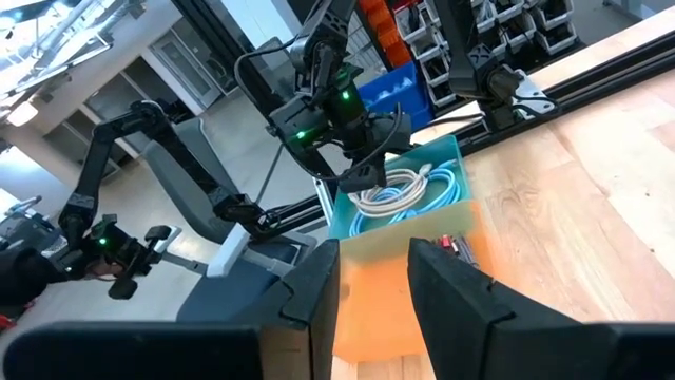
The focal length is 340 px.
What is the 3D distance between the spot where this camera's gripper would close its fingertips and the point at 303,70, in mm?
393

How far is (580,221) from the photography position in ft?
1.467

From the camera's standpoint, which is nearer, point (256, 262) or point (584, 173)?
point (584, 173)

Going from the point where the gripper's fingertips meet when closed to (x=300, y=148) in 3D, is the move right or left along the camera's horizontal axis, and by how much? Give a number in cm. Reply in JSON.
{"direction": "left", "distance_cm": 6.5}

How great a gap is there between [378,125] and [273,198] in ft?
8.266

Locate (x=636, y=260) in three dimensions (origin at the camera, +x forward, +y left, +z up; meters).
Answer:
(0.378, -0.333, -0.075)

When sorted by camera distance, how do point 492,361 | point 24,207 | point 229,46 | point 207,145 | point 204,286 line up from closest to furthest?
point 492,361
point 229,46
point 207,145
point 204,286
point 24,207

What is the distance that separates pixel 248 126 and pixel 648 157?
4.728 m

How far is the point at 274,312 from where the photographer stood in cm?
6.1

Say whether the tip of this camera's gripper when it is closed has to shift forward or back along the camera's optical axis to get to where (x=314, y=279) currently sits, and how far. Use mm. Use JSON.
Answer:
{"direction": "back", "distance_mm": 34}

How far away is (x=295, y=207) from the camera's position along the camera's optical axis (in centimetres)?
86.9

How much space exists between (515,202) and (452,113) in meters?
0.335

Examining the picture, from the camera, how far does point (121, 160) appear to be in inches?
220.07

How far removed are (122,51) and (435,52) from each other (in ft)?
15.606

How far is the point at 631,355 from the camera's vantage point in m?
0.035

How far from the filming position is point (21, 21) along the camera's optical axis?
407.4 centimetres

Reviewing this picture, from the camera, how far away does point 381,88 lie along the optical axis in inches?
97.10

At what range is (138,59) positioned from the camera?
5.045 metres

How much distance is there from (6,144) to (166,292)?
4146mm

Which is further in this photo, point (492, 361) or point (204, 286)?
point (204, 286)

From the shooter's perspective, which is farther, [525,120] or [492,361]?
[525,120]

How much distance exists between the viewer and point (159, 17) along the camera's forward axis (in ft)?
15.797

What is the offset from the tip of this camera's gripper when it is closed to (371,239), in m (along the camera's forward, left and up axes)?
(0.461, -0.045, -0.059)

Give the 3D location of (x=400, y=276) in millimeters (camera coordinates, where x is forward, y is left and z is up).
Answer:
(549, -99, -134)

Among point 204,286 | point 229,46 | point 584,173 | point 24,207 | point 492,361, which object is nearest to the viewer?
point 492,361

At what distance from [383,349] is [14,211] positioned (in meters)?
6.116

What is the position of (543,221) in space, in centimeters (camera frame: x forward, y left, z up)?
(47.7, -28.8, -4.0)
